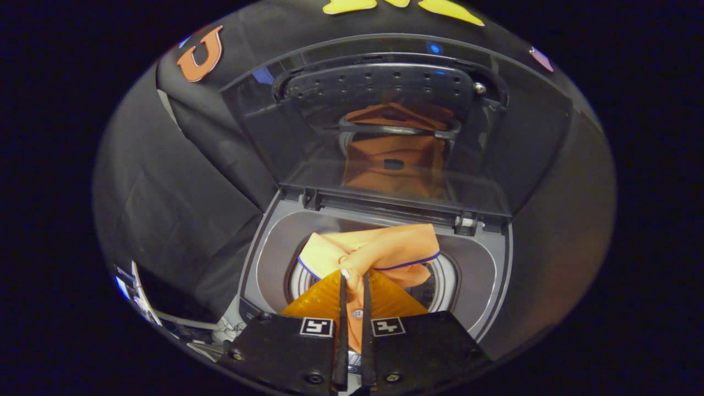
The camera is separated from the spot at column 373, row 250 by 14 centimeters.
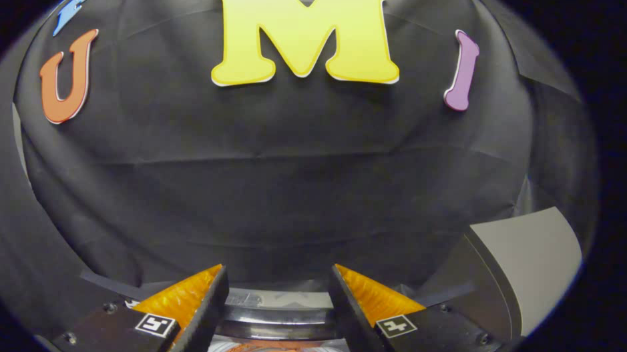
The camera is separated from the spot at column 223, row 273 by 13 centimeters.
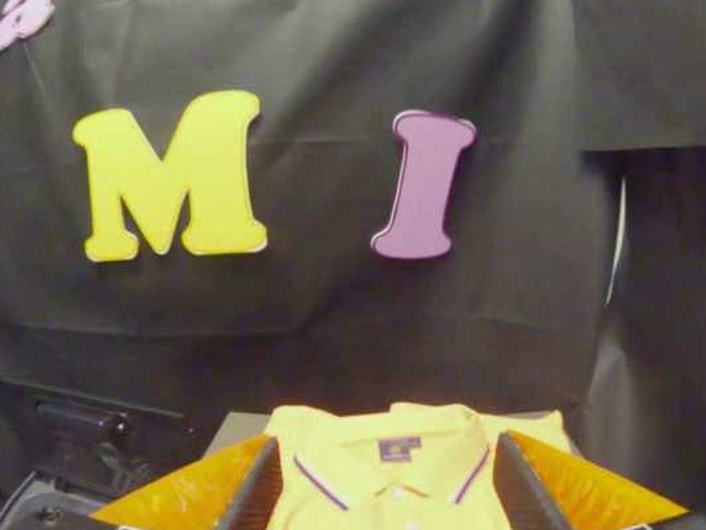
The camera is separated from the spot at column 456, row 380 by 79 centimeters.
